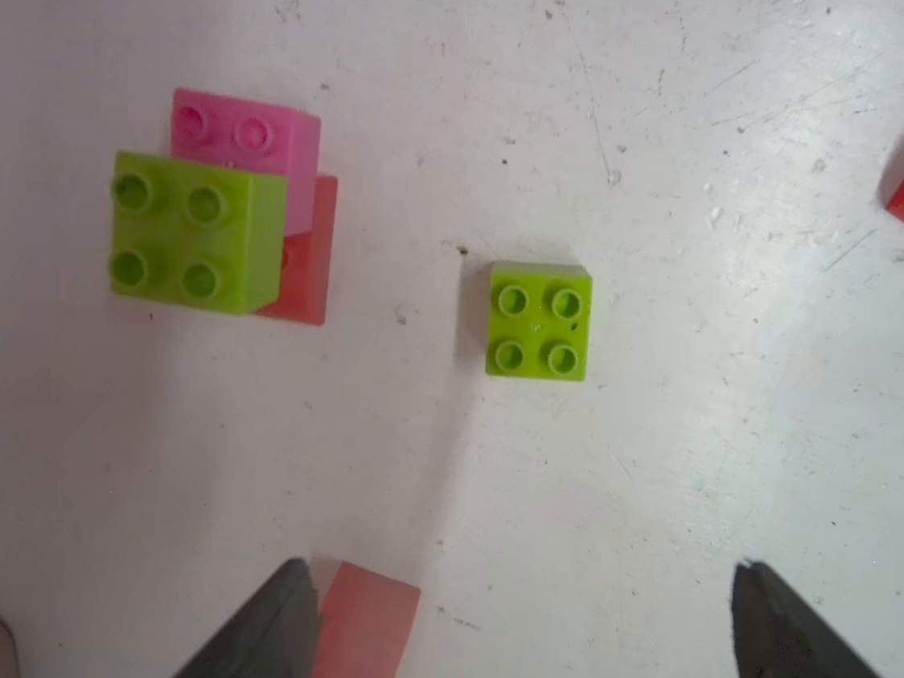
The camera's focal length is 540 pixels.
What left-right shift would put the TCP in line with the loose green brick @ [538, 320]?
Right: 0.7 cm

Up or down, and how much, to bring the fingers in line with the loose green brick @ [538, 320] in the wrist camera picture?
Up: 0.4 cm

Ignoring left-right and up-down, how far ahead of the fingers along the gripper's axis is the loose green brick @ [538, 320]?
Around 8.2 cm

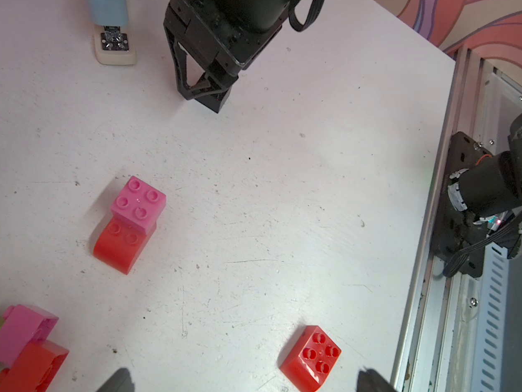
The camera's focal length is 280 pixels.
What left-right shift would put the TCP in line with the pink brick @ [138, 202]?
Left: 8.1 cm

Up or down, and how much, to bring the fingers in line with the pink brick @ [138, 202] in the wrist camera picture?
Up: 0.5 cm

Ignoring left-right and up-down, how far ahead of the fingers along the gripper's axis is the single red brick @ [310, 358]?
Around 10.5 cm

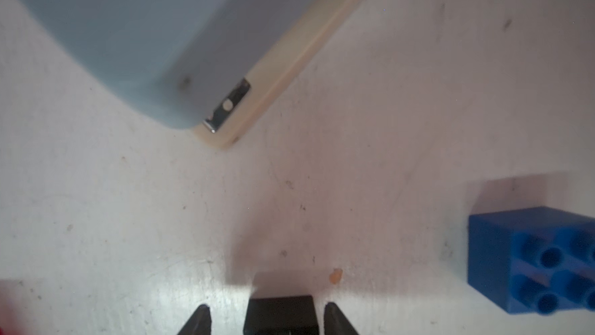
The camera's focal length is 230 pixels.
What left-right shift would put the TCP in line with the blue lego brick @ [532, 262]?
Right: 9.9 cm

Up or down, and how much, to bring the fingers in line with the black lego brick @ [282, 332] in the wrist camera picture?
Down: 0.6 cm

